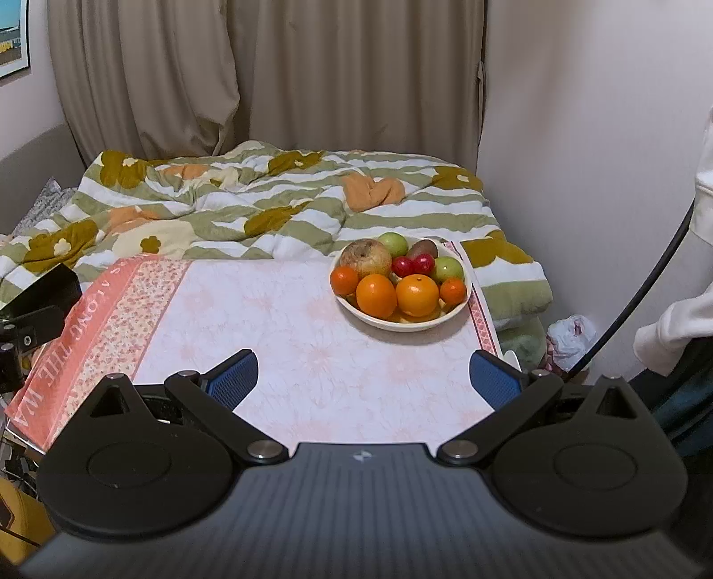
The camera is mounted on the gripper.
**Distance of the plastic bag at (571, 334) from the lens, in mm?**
742 millimetres

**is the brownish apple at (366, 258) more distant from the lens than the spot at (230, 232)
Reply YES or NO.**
NO

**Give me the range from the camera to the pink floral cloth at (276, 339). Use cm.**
42 centimetres

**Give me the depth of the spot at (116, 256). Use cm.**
80 centimetres

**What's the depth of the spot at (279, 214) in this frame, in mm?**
947 millimetres

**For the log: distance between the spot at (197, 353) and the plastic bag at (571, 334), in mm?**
842 millimetres

